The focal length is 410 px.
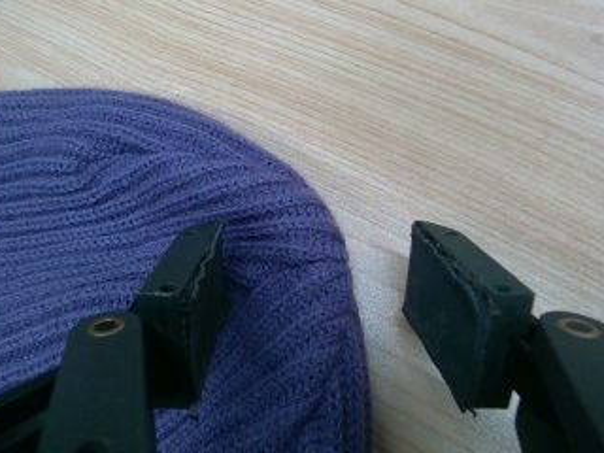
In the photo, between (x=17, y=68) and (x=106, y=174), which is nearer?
(x=106, y=174)

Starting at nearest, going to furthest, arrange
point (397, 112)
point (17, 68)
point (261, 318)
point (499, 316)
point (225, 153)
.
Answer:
point (499, 316) < point (261, 318) < point (225, 153) < point (397, 112) < point (17, 68)

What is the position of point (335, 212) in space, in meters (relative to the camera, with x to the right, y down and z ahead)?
(0.010, -0.004, 0.127)

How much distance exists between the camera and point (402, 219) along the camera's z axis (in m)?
0.125

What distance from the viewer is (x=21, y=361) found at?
0.305ft

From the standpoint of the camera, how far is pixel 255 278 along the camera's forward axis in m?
0.098

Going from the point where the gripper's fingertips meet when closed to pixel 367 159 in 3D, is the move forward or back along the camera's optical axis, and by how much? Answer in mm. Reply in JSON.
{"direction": "forward", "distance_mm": 20}

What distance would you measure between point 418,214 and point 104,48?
135mm

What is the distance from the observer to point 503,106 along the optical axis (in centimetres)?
13.4

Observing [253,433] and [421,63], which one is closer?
[253,433]

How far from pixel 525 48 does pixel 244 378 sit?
13.8 centimetres

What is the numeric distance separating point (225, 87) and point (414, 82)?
0.215 ft

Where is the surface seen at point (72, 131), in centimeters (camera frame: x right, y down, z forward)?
(-7.2, -3.0, 12.5)

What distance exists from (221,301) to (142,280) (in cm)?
2.4

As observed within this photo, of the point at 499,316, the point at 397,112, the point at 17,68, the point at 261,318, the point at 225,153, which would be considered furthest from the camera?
the point at 17,68

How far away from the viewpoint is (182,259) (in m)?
0.079

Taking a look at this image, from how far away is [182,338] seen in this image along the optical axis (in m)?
0.069

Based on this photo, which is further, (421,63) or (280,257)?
(421,63)

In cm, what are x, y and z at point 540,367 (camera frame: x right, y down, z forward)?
(3.6, 2.1, 6.4)

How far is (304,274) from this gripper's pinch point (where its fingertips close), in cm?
1.8

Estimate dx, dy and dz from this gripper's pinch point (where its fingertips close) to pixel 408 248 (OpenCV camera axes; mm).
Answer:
(28, 0, 9)

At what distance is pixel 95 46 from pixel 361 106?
0.108m

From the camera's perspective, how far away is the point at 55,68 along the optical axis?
0.156m

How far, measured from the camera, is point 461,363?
76 mm

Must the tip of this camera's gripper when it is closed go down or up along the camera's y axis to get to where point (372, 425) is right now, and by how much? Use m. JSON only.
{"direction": "down", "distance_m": 0.041}

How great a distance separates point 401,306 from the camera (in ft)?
0.382
